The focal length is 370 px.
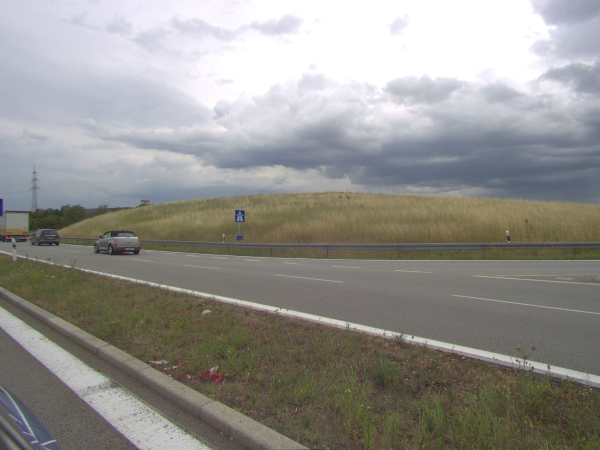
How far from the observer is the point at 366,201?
43638 millimetres

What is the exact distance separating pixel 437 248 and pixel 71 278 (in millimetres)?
15026

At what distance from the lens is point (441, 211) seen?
32.2 metres

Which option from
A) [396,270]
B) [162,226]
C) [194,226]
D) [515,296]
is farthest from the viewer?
[162,226]

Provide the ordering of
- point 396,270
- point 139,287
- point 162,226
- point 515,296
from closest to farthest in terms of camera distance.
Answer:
point 515,296 → point 139,287 → point 396,270 → point 162,226

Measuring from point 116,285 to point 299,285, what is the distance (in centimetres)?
452

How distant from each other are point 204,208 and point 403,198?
28116 millimetres

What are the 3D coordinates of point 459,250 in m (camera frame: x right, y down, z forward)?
(7.70, 1.18, 17.73)

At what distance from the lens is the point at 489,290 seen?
8.49 meters

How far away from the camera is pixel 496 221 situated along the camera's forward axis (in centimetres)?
2663

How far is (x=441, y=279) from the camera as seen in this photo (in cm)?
1070

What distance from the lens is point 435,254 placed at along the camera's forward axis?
20988 millimetres

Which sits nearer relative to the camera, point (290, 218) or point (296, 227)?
point (296, 227)

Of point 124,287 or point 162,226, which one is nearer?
point 124,287

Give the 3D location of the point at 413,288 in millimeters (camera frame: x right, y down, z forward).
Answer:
(2780, 1515, 9037)

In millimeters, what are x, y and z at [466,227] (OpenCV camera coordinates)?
(11371, 132, 25104)

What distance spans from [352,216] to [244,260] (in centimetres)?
1446

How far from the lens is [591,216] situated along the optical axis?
24713mm

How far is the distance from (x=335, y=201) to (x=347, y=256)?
86.7 ft

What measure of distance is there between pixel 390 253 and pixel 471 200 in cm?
2851

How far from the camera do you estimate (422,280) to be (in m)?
10.5

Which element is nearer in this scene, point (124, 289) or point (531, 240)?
point (124, 289)

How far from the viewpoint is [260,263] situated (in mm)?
17872
